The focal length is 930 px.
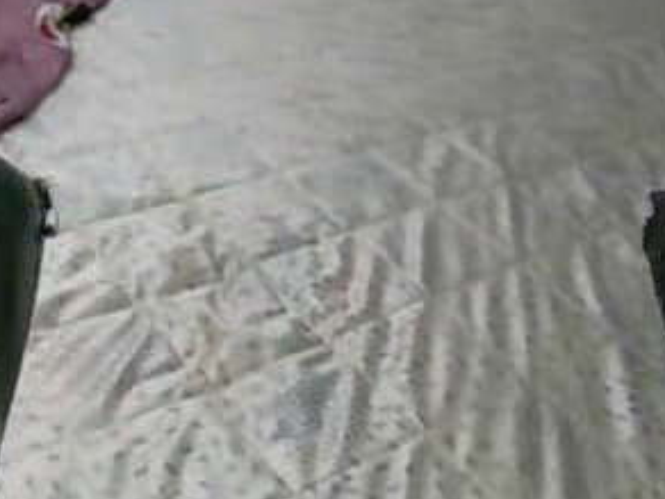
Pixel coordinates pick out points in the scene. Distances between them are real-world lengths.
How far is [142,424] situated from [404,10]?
0.712 metres

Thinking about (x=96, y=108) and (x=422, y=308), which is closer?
(x=422, y=308)

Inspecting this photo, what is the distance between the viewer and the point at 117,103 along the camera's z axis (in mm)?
842

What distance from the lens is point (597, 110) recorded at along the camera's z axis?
98.0 cm

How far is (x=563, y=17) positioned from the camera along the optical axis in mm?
1170

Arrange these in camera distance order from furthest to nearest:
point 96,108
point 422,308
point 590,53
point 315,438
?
1. point 590,53
2. point 96,108
3. point 422,308
4. point 315,438

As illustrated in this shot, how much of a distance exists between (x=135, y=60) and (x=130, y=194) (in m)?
0.234

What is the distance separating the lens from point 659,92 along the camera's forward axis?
1.037 m

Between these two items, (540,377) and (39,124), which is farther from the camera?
(39,124)

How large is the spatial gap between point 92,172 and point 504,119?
41.5 centimetres

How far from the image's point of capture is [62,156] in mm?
764

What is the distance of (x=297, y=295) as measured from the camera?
26.46 inches

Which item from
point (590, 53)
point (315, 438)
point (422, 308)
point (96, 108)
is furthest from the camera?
point (590, 53)

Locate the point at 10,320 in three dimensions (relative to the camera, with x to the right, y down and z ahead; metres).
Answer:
(-0.032, 0.007, 0.090)

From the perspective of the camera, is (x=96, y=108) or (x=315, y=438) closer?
(x=315, y=438)

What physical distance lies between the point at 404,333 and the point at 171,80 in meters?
0.383

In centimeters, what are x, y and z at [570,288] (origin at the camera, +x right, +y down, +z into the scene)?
(18.2, 2.8, 73.2)

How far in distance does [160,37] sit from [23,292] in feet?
2.970

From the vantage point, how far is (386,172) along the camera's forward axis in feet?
2.686

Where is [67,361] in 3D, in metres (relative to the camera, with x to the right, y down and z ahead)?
(-0.169, 0.071, 0.590)

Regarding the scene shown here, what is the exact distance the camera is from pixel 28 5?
91.8 cm

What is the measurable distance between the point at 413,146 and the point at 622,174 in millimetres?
199

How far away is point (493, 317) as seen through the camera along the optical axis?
0.687 m
